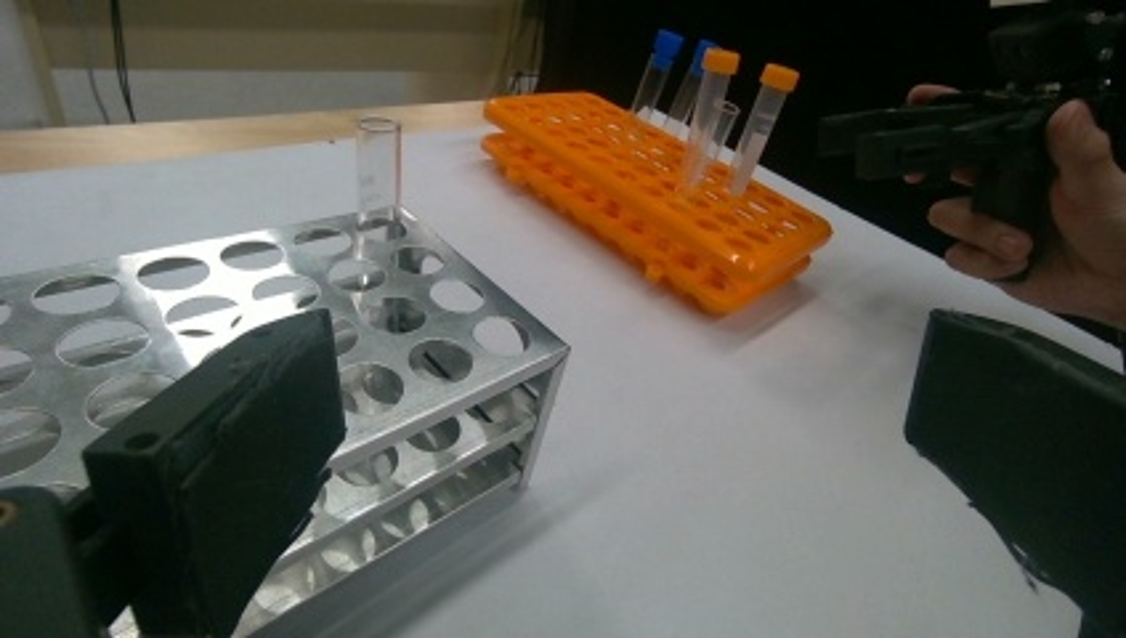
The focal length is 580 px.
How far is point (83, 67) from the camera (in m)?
1.214
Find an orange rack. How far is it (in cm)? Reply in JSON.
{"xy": [718, 245], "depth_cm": 33.0}
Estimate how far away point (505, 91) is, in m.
1.894
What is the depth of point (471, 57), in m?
1.793
